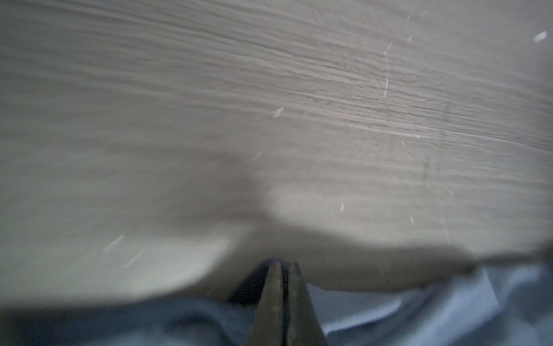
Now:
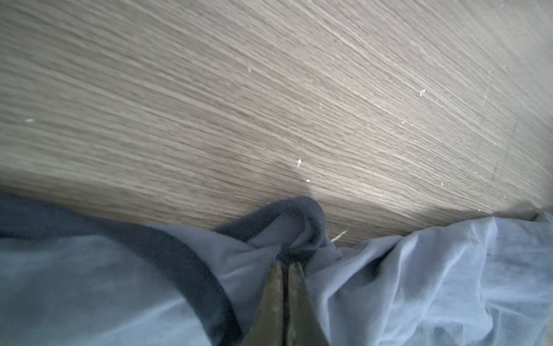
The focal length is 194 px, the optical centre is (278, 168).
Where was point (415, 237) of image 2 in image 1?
hidden
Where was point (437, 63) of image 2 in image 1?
[295, 71]
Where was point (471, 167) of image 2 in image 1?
[385, 174]
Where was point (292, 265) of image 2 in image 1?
on the gripper
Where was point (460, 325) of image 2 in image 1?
out of view
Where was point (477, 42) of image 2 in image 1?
[355, 25]
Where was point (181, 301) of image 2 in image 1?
out of view
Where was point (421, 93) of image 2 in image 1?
[278, 116]
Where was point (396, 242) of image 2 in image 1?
hidden
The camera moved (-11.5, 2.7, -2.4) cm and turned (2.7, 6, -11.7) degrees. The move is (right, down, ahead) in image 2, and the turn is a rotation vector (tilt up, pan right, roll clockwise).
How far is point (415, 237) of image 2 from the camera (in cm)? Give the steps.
Match in image 1: hidden, so can't triangulate
Depth ≈ 14.8 cm
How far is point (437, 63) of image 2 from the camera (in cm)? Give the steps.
Match in image 1: (295, 71)
Lens distortion: small, but non-square pixels can throw off triangulation
Depth ≈ 14.9 cm
